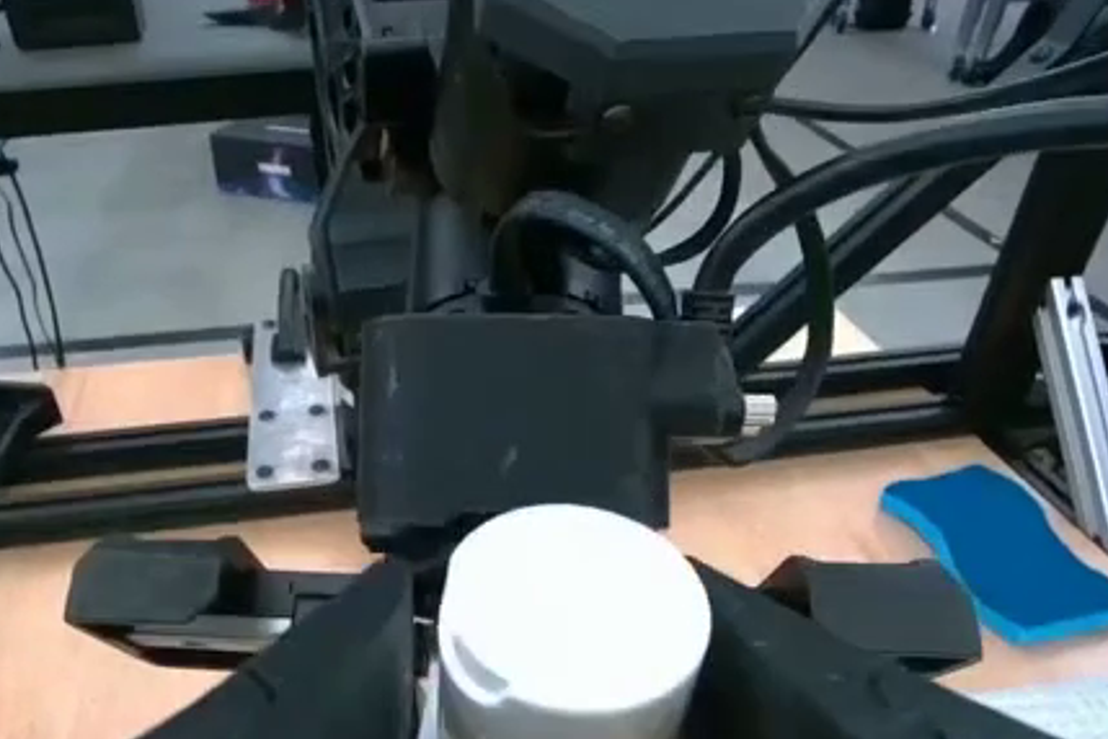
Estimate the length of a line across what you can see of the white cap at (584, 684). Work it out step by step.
Actual span ≈ 2.4 cm
Edges: (440, 684), (690, 684)
Span in pixels = 690 - 440 = 250 px
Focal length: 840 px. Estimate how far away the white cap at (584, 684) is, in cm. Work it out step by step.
Depth = focal length × actual span / span in pixels = 840 × 2.4 / 250 = 8.1 cm
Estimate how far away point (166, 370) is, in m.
0.57
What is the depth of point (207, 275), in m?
2.50
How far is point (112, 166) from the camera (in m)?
3.23
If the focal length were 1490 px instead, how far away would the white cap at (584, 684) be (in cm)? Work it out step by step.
Depth = focal length × actual span / span in pixels = 1490 × 2.4 / 250 = 14.3 cm
